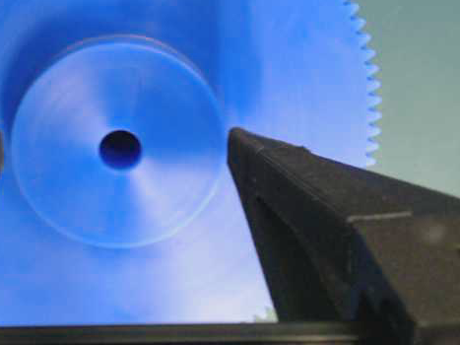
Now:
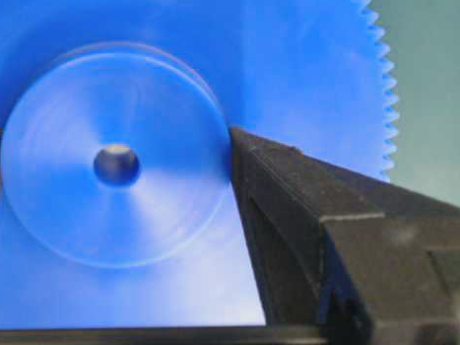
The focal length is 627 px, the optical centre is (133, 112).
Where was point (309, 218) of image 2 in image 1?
on the gripper
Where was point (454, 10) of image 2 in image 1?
out of view
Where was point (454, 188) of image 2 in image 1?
out of view
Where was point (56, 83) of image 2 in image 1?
moved
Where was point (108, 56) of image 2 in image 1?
moved
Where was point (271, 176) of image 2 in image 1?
on the gripper
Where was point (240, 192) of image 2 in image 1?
on the gripper
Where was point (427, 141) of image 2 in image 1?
out of view
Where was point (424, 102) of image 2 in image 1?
out of view
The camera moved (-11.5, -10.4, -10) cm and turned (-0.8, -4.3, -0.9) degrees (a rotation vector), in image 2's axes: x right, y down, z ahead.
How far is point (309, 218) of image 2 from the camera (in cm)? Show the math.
In image 1: it moves with the camera, so can't triangulate
Depth: about 10.4 cm
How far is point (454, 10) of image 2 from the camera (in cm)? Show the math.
In image 1: out of view, so can't triangulate
Depth: about 24.3 cm
